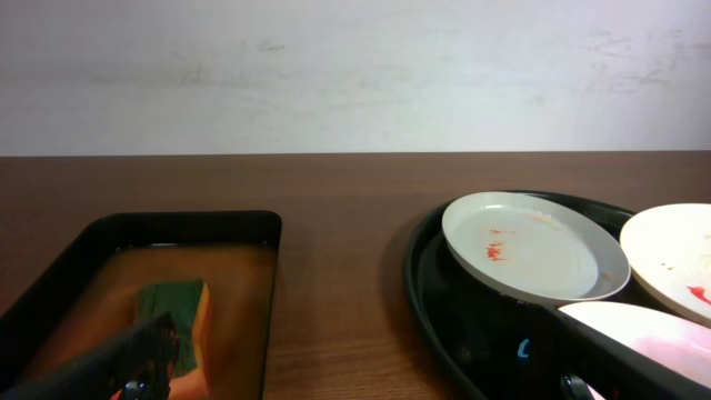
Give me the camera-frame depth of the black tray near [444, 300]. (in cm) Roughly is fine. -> 33 cm
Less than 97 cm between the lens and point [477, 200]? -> yes
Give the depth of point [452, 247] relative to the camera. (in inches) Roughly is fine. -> 14 in
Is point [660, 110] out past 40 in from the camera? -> no
